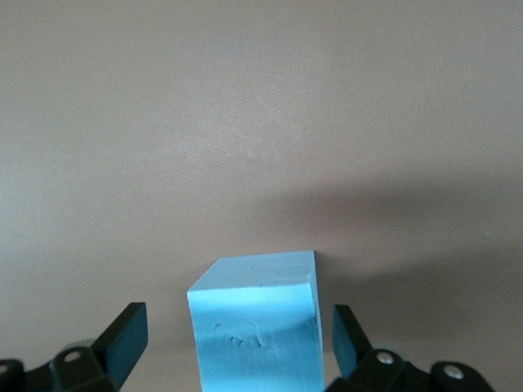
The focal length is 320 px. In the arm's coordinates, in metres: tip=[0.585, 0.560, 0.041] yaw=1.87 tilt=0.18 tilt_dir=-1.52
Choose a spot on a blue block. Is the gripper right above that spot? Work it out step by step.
Blue block: pixel (255, 306)
Going straight down, the gripper lands at: (242, 312)
Offset right in the image ≈ 0.013 m
Offset up in the image ≈ 0.014 m
Image right, in the arm's axes = (cos(yaw), sin(yaw)) = (cos(1.87), sin(1.87)) = (-0.295, 0.956)
Image up, in the arm's axes = (-sin(yaw), cos(yaw)) = (-0.956, -0.295)
Move = offset right × image right + offset up × image up = 0.013 × (-0.295, 0.956) + 0.014 × (-0.956, -0.295) = (-0.017, 0.008) m
New position = tip + move = (0.585, 0.560) + (-0.017, 0.008) = (0.568, 0.568) m
Distance to move = √((-0.017)² + 0.008²) = 0.019 m
Lined up (within 0.02 m)? 0.019 < 0.02, so yes
